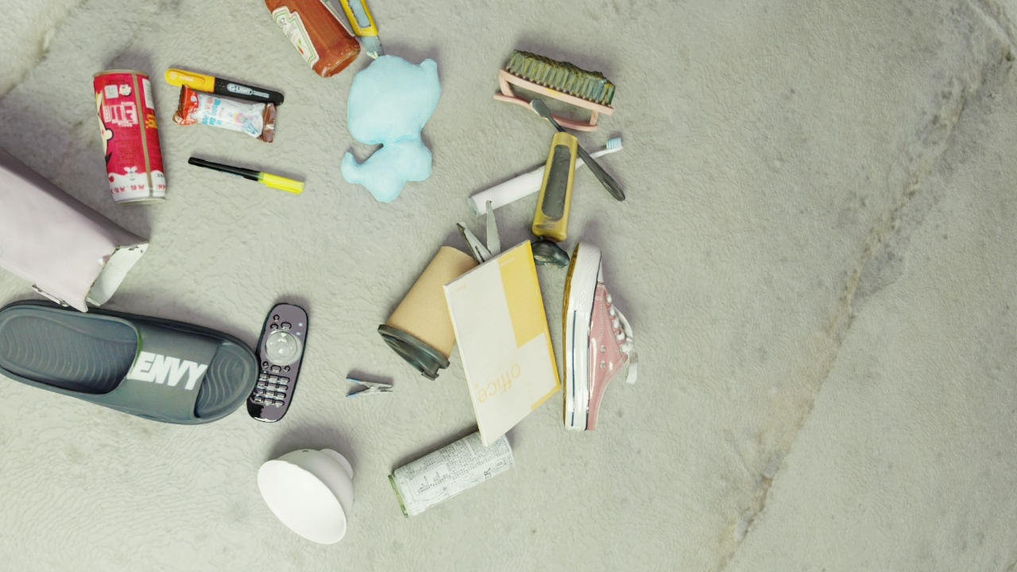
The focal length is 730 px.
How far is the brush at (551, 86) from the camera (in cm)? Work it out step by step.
Edges: (498, 74), (614, 110)
Physical size parallel to the image plane ≈ 14.9 cm
Size in pixels = √((614 - 498)² + (110 - 74)²) = 121 px
Distance from the camera = focal length · physical size / size in pixels = 730 · 14.9 / 121 = 89.9 cm
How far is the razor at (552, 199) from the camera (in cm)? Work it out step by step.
Edges: (560, 130), (550, 265)
Physical size parallel to the image plane ≈ 16.5 cm
Size in pixels = √((560 - 550)² + (265 - 130)²) = 135 px
Distance from the camera = focal length · physical size / size in pixels = 730 · 16.5 / 135 = 89.2 cm
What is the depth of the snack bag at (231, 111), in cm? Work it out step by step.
Edges: (178, 105), (275, 124)
Physical size parallel to the image plane ≈ 10.9 cm
Size in pixels = √((275 - 178)² + (124 - 105)²) = 99 px
Distance from the camera = focal length · physical size / size in pixels = 730 · 10.9 / 99 = 80.4 cm
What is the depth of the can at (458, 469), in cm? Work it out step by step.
Edges: (397, 496), (509, 441)
Physical size parallel to the image plane ≈ 15.0 cm
Size in pixels = √((509 - 397)² + (496 - 441)²) = 125 px
Distance from the camera = focal length · physical size / size in pixels = 730 · 15.0 / 125 = 87.6 cm
